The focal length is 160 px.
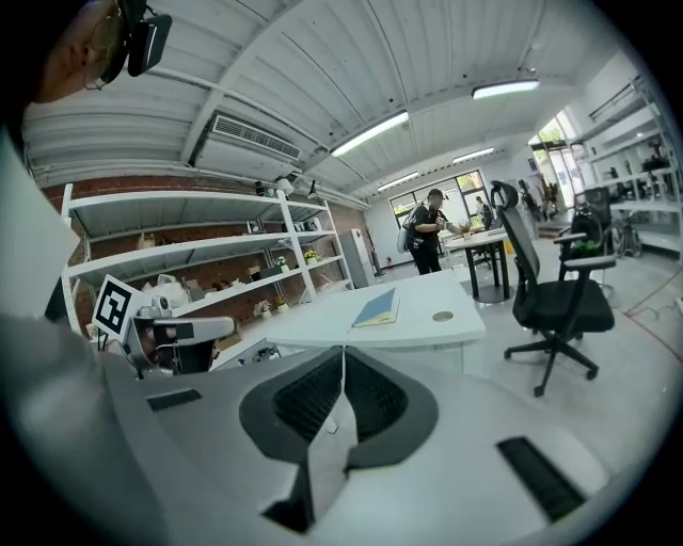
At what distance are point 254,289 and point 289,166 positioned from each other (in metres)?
1.844

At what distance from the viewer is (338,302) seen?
914mm

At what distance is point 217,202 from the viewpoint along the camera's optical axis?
119.6cm

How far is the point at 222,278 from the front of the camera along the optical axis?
158.4 cm

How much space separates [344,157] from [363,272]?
2435mm

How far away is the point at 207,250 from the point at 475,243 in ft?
8.361

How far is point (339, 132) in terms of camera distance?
82.92 inches

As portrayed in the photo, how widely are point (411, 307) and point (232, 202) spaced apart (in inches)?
68.20

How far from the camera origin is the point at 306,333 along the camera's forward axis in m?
0.599

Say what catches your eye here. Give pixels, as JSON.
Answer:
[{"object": "black office chair", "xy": [550, 289]}]

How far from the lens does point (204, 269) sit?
56.09 inches

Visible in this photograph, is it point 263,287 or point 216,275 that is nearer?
point 216,275

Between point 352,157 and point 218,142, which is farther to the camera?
point 352,157

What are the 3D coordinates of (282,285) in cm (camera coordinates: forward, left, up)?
(230.2, 91.8, -24.3)

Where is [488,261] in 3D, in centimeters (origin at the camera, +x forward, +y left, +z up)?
(249.2, -277.5, 13.8)

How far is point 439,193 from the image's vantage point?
183.6 centimetres

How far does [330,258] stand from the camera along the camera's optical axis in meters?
2.370

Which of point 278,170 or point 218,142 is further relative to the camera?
point 278,170
